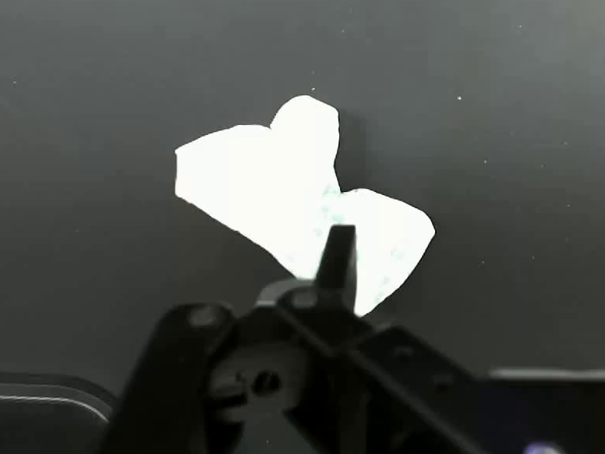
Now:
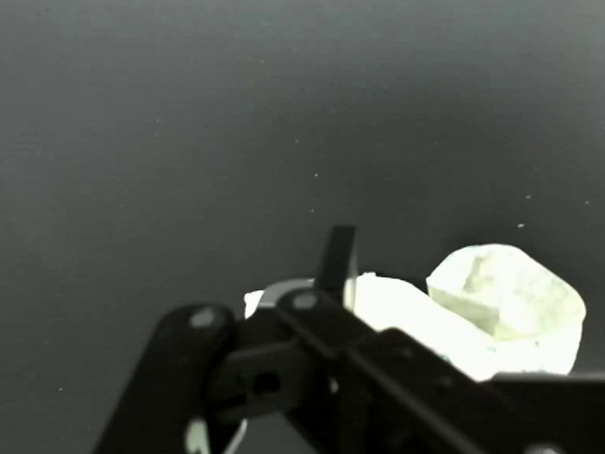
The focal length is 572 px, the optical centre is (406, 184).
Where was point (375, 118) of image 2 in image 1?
[227, 41]
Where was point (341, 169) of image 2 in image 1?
[214, 71]
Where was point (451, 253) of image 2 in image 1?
[280, 110]
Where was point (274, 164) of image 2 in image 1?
[179, 73]
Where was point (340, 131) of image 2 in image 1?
[210, 51]
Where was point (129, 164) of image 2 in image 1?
[101, 85]
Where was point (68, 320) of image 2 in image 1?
[76, 185]
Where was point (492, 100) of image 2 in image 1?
[283, 24]
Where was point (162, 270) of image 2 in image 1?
[126, 144]
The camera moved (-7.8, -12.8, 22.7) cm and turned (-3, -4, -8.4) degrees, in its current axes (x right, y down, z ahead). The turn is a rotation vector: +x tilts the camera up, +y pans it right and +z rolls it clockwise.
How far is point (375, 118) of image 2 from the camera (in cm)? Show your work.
In image 1: (227, 41)
Lens distortion: small
Corrected for the turn = (227, 41) rotated by (3, 4, 8.4) degrees = (292, -10)
Disparity in y = -10 - 118 = -128 px
Pixels from centre = -10 - 184 = -194 px
Depth = (focal length · move down - pixels from centre · move ahead) / disparity = (572 · (-12.8) - (-194) · 22.7) / (-128) = (-7321.6 - (-4403.8)) / (-128) = -2917.8 / (-128) = 22.8 cm
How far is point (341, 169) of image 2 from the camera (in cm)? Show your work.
In image 1: (214, 71)
Lens distortion: small
Corrected for the turn = (214, 71) rotated by (3, 4, 8.4) degrees = (276, 18)
Disparity in y = 18 - 169 = -151 px
Pixels from centre = 18 - 184 = -166 px
Depth = (focal length · move down - pixels from centre · move ahead) / disparity = (572 · (-12.8) - (-166) · 22.7) / (-151) = (-7321.6 - (-3768.2)) / (-151) = -3553.4 / (-151) = 23.5 cm
